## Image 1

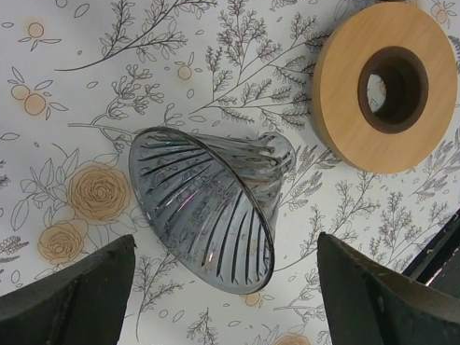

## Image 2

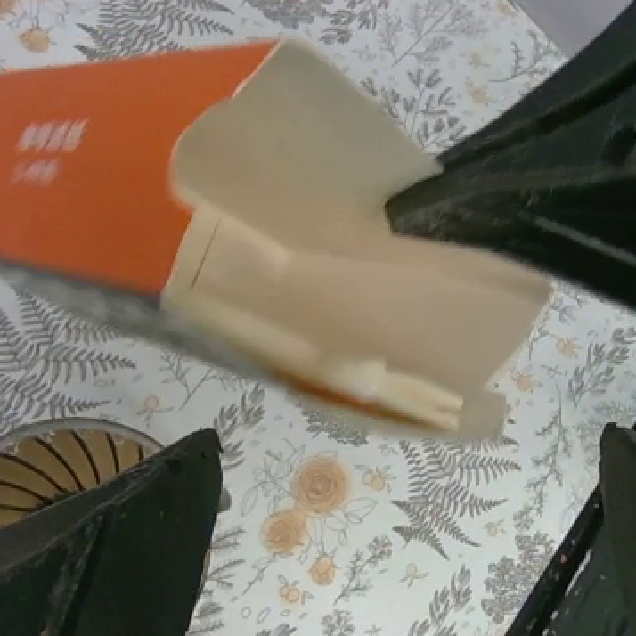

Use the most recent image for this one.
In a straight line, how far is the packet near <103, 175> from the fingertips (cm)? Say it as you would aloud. nine centimetres
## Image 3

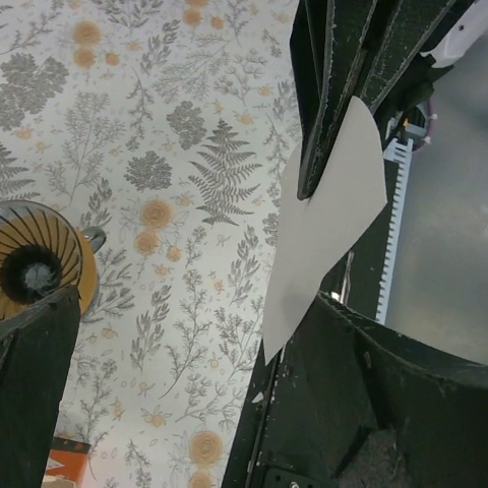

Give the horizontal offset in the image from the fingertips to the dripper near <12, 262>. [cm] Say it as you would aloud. left by seventeen centimetres
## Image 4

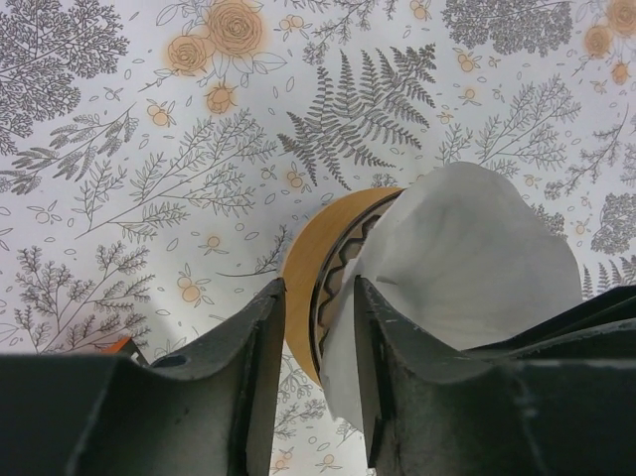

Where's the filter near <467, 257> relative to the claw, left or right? right
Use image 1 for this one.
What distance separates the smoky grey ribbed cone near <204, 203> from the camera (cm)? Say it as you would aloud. twenty-six centimetres
